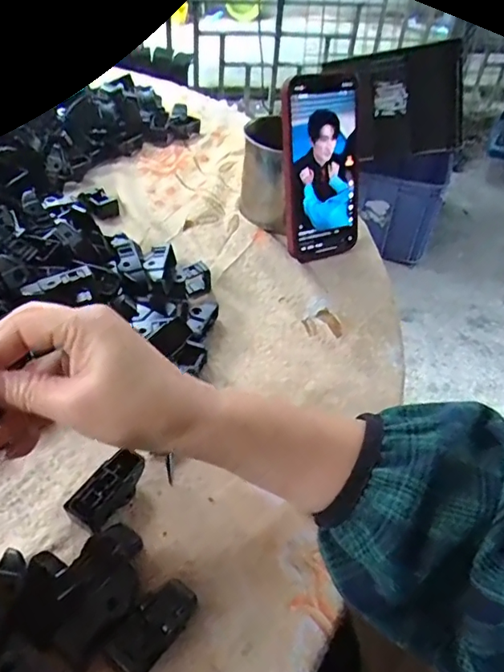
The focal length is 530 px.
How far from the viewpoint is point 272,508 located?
31.7cm

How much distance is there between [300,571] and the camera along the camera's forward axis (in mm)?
294

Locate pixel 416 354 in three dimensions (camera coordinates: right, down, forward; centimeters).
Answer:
(50.3, 5.5, 161.4)

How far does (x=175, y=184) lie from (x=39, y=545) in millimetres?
428

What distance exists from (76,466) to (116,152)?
43.5cm

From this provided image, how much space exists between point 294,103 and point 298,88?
1.2 cm

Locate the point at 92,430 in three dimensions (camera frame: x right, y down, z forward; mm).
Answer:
(-73, 43, 243)

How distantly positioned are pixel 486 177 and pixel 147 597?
9.284 feet

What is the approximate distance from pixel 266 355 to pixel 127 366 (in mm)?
183

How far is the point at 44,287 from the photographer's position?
1.170 ft

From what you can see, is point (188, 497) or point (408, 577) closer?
point (408, 577)

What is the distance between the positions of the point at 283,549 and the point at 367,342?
0.19 m

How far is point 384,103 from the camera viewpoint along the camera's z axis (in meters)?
1.67

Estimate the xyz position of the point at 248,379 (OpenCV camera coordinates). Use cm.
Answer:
(-0.3, 3.3, 39.7)

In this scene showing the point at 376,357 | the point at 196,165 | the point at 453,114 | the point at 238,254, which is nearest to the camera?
the point at 376,357

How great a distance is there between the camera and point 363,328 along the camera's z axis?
1.448 feet

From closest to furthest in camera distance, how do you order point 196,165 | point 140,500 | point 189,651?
point 189,651, point 140,500, point 196,165

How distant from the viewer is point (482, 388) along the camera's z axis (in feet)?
5.10

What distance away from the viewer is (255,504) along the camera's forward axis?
320 millimetres

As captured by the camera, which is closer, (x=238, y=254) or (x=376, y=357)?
(x=376, y=357)

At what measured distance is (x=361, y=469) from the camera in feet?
0.91

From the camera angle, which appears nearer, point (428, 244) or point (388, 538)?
point (388, 538)

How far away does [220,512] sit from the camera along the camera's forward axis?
31.6 cm
